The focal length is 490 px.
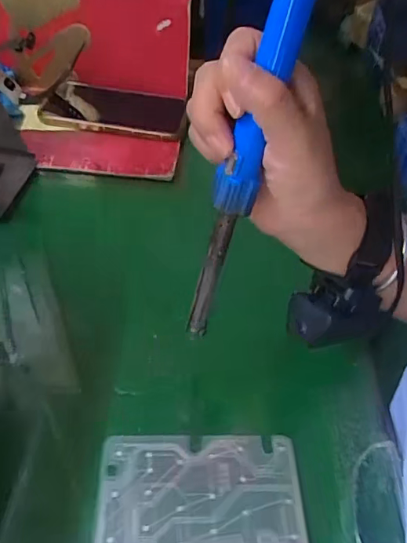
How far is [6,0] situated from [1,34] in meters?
0.05

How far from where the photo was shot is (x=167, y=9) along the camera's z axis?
55.9 centimetres

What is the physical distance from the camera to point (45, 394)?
488 mm

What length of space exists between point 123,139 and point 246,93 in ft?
1.15

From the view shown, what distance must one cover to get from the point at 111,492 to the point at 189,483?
4.6cm

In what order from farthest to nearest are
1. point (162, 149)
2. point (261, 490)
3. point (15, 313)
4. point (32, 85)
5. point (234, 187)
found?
1. point (32, 85)
2. point (162, 149)
3. point (15, 313)
4. point (261, 490)
5. point (234, 187)

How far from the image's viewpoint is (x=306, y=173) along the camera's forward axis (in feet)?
0.83

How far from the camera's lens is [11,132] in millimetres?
476

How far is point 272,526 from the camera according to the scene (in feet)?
0.93

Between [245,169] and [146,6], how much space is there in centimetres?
39.5

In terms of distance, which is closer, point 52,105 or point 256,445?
point 256,445

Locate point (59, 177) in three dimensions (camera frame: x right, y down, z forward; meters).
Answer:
(-0.147, -0.096, 0.504)

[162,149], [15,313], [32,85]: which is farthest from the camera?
[32,85]

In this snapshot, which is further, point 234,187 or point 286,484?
point 286,484

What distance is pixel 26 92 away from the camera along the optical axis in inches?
24.27

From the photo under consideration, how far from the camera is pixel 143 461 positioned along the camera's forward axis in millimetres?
305

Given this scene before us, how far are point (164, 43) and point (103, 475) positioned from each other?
1.640ft

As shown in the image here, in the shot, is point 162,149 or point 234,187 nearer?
point 234,187

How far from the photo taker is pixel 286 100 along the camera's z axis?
0.23 meters

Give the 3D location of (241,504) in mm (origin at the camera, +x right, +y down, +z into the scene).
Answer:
(23, 137, 291)

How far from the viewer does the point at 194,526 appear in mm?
282

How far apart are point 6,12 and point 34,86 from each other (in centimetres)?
9.3

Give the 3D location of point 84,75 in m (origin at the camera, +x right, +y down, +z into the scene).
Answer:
(-0.145, -0.239, 0.598)
